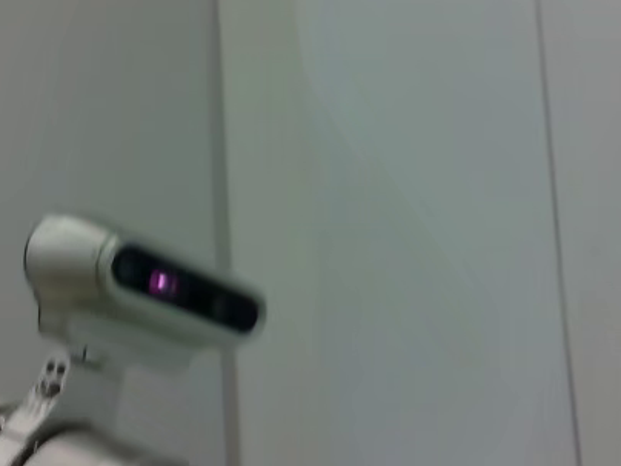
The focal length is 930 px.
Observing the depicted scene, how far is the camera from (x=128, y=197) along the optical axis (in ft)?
4.320

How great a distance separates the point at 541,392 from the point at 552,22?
0.236 meters

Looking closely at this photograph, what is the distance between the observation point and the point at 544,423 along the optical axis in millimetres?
608

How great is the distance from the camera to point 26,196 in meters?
1.284

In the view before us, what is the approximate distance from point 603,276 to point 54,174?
919mm

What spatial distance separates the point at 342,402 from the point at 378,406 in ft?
0.273

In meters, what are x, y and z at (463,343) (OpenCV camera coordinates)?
(0.114, 0.083, 0.693)

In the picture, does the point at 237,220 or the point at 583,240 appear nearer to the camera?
the point at 583,240

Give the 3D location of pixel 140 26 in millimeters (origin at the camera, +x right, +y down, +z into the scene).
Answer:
(-242, -294, 1331)

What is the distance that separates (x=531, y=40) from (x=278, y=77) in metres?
0.527

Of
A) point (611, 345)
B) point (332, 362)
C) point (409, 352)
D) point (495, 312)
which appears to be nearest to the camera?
point (611, 345)

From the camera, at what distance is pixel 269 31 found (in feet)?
3.666

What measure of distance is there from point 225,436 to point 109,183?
0.397 m

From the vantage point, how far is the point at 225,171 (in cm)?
132.3

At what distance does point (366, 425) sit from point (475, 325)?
0.226 meters

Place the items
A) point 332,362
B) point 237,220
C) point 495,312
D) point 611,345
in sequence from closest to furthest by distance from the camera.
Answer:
point 611,345, point 495,312, point 332,362, point 237,220

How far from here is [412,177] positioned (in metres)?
0.750

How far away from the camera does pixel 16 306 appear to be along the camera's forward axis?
1.277 metres

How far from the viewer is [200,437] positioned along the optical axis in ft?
4.377

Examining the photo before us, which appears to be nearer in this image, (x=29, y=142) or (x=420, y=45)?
(x=420, y=45)

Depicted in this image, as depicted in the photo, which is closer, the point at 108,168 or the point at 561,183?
the point at 561,183

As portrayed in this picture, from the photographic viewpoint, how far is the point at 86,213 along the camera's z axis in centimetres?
130.6

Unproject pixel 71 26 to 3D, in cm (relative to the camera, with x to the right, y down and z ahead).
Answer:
(-33.5, -28.8, 130.9)
